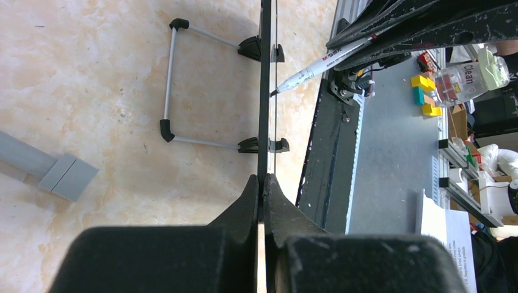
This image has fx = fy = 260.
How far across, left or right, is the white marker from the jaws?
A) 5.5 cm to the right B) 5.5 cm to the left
A
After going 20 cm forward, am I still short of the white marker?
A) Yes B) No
B
